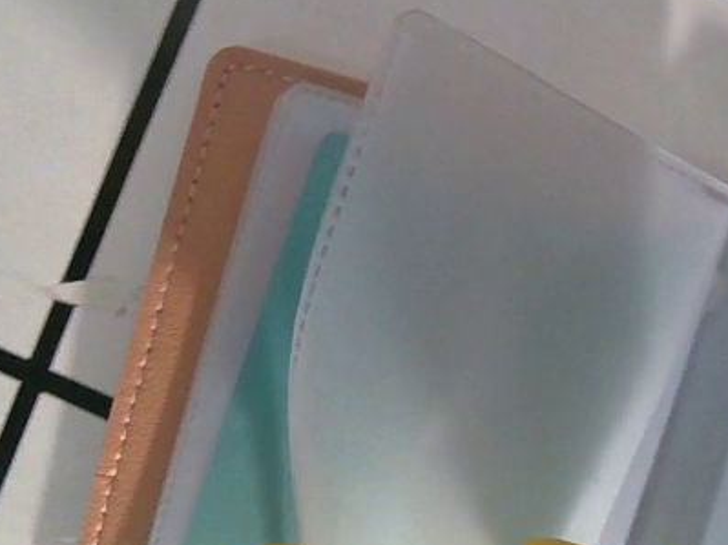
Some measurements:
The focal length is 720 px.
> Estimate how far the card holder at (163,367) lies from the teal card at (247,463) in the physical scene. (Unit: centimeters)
2.0
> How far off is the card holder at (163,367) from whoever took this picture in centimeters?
11.6
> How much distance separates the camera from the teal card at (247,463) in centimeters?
11.3
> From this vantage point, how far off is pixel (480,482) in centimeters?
10.2
